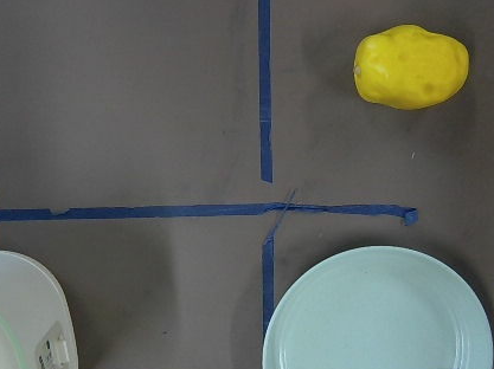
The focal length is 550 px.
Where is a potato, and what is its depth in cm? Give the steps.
Location: (411, 68)
Opposite edges: (353, 67), (469, 67)
Size in the image = 469 − 353 = 116 px
Physical size ≈ 9.2 cm
Depth = focal length × physical size / size in the image = 550 × 9.2 / 116 = 43.6 cm
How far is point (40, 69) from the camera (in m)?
0.468
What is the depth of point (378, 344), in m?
0.485
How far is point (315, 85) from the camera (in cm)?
47.4
